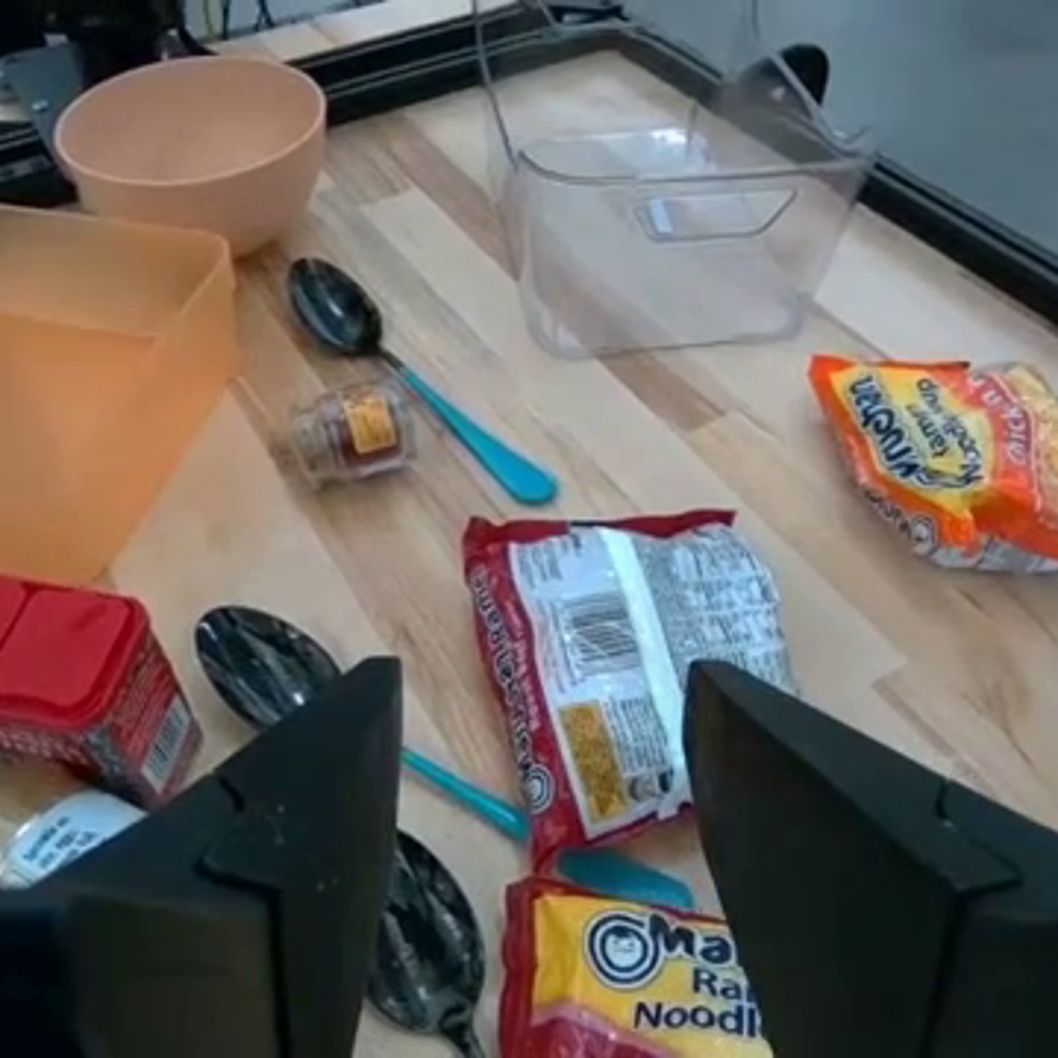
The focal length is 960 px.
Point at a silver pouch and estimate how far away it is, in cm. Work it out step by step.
Pixel: (618, 630)
Edges: (605, 525), (677, 813)
Apparent size = sqrt((677 - 605)**2 + (813 - 525)**2) = 297 px
Real size ~ 10.9 cm
Depth = focal length * real size / apparent size = 960 * 10.9 / 297 = 35.2 cm
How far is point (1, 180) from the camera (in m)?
0.600
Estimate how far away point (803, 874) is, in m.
0.077
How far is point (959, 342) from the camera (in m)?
0.505
